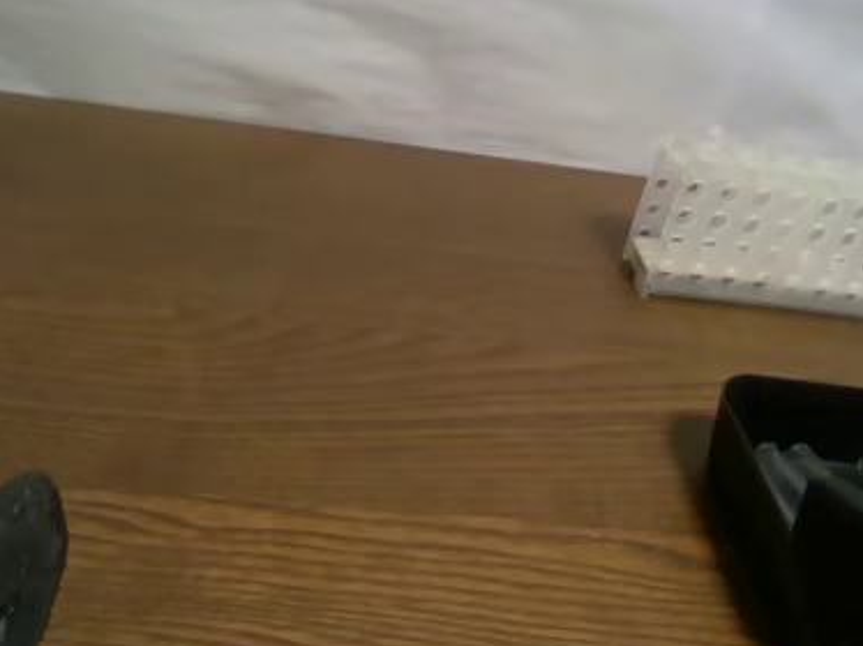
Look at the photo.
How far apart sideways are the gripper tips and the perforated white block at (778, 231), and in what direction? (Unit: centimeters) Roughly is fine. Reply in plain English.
The TCP must translate sideways to align with the perforated white block at (778, 231), by 21 centimeters to the right.
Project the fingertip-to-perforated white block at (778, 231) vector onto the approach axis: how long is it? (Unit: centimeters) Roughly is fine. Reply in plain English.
To be level with the perforated white block at (778, 231), the gripper must still advance 36 centimeters.
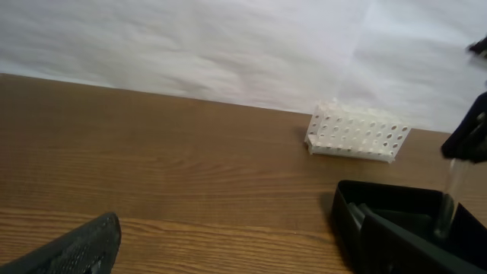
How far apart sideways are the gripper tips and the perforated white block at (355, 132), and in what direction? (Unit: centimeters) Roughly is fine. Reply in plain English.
The TCP must translate sideways to align with the perforated white block at (355, 132), by 21 centimeters to the right.
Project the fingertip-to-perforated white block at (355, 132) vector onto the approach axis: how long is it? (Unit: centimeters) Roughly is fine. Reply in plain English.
To be level with the perforated white block at (355, 132), the gripper must still advance 36 centimeters.
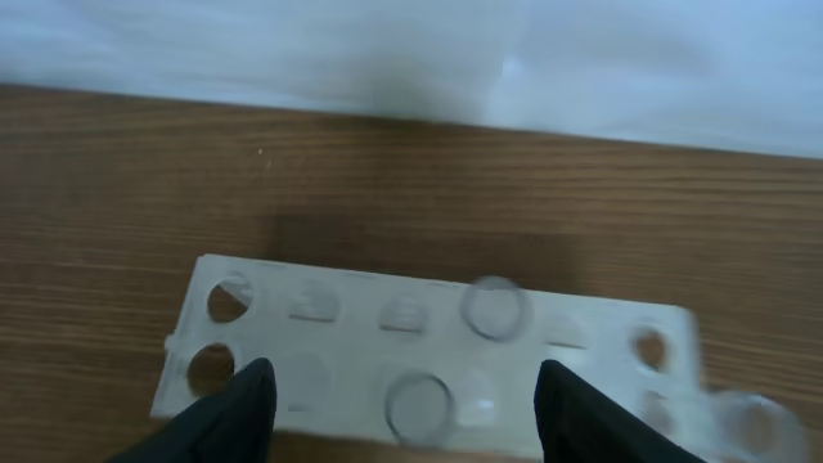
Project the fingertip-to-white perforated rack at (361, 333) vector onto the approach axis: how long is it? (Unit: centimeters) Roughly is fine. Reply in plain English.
To be level with the white perforated rack at (361, 333), the gripper must still advance 4 centimeters.
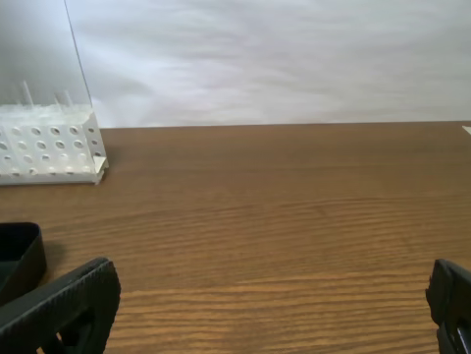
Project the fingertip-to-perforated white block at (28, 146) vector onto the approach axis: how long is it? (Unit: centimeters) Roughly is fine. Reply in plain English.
To be level with the perforated white block at (28, 146), the gripper must still advance 27 centimeters.
